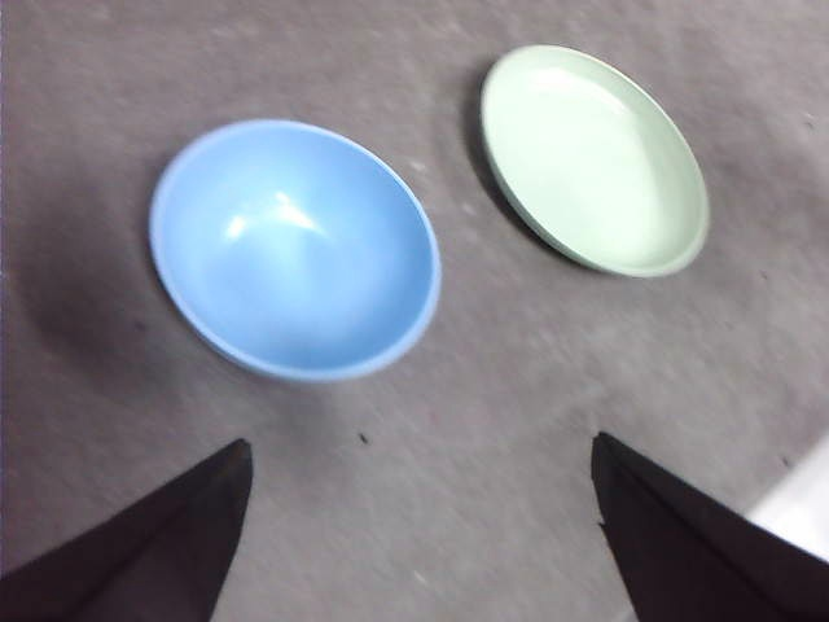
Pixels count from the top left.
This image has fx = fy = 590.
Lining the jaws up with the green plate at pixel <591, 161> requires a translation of 0.13 m right and 0.02 m up.
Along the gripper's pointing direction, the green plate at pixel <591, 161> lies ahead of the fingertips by 0.38 m.
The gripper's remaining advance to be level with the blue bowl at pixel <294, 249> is 0.21 m.
